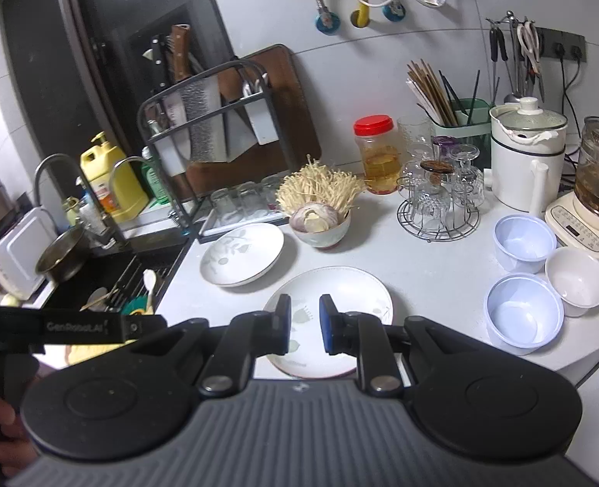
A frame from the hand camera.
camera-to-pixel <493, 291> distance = 31.1 centimetres
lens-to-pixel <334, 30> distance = 50.5 centimetres
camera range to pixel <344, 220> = 49.2 centimetres
